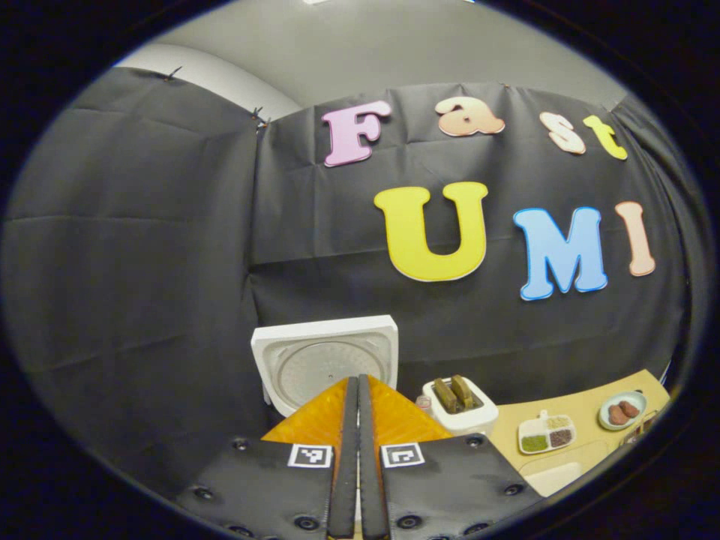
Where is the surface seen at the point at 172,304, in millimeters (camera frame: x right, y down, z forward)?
(-578, 121, 567)

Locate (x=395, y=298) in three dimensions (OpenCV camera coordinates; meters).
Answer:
(0.113, 0.101, 0.746)

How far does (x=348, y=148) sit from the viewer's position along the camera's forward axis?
84.0cm

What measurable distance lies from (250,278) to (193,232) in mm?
330

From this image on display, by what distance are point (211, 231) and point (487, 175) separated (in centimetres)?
99.1

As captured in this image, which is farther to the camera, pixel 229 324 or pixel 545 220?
pixel 229 324

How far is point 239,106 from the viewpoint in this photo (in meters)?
0.847

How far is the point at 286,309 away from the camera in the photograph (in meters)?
0.863

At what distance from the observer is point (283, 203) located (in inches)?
35.64

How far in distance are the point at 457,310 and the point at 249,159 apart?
1149mm

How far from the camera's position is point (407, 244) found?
0.728m

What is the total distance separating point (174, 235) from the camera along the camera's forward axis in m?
0.596

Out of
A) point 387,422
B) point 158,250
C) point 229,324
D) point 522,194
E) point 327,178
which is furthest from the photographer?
point 327,178

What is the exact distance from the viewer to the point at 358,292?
0.783 meters

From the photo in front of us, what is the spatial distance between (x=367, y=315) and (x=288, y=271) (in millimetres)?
344

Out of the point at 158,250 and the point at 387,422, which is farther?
the point at 158,250

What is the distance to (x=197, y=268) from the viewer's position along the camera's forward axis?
0.677 meters

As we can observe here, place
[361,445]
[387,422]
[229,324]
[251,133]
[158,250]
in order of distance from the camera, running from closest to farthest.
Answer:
[361,445] < [387,422] < [158,250] < [229,324] < [251,133]

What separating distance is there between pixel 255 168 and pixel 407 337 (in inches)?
42.40

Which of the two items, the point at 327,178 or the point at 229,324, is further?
the point at 327,178

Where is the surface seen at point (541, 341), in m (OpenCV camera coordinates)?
(0.603, 0.266, 0.589)

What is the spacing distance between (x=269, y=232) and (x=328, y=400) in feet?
2.936

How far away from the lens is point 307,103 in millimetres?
2371
